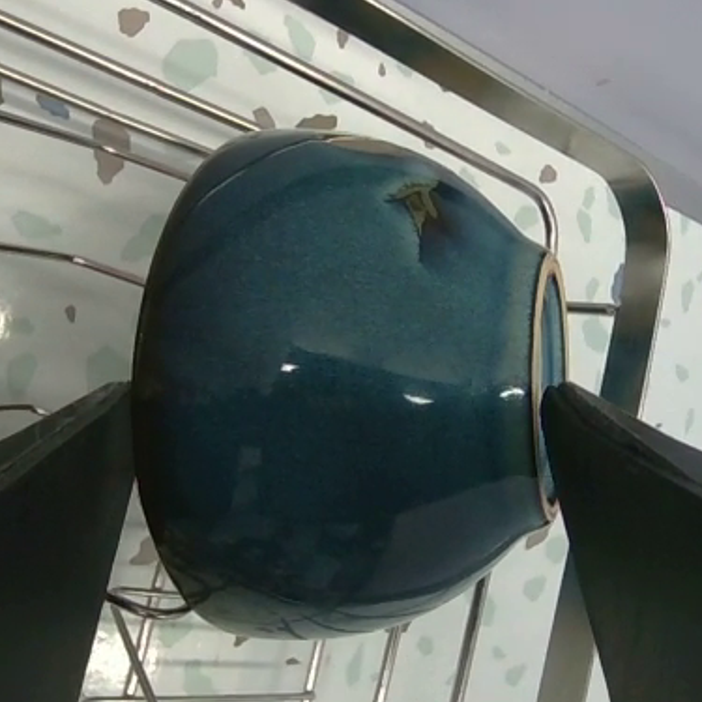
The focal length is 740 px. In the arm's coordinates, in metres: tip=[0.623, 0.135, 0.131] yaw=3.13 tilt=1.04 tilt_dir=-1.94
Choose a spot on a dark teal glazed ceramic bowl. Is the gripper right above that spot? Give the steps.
Dark teal glazed ceramic bowl: pixel (352, 328)
Where the gripper would land: (337, 395)
Error right in the picture: about -0.010 m, ignoring height (the point only appears right of the landing spot because of the viewpoint)
Error up in the picture: about 0.013 m
Picture right, in the arm's axes = (cos(yaw), sin(yaw)) = (cos(3.13), sin(3.13)) = (-1.000, 0.012)
Picture up, in the arm's axes = (-sin(yaw), cos(yaw)) = (-0.012, -1.000)
Move = error right * picture right + error up * picture up = -0.010 * (-1.000, 0.012) + 0.013 * (-0.012, -1.000) = (0.010, -0.013) m
Goal = tip + move = (0.623, 0.135) + (0.010, -0.013) = (0.633, 0.122) m
Length of the move = sqrt(0.010^2 + (-0.013)^2) = 0.016 m
Lined up (within 0.02 m)? 0.016 < 0.02, so yes
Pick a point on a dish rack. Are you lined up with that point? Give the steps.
Dish rack: pixel (148, 605)
Where the gripper would land: (337, 395)
Error right in the picture: about -0.004 m
Error up in the picture: about -0.073 m
Picture right, in the arm's axes = (cos(yaw), sin(yaw)) = (cos(3.13), sin(3.13)) = (-1.000, 0.012)
Picture up, in the arm's axes = (-sin(yaw), cos(yaw)) = (-0.012, -1.000)
Move = error right * picture right + error up * picture up = -0.004 * (-1.000, 0.012) + (-0.073) * (-0.012, -1.000) = (0.005, 0.073) m
Goal = tip + move = (0.623, 0.135) + (0.005, 0.073) = (0.628, 0.208) m
Length of the move = sqrt(0.005^2 + 0.073^2) = 0.073 m
Lined up (within 0.02 m)? 0.073 >= 0.02, so no
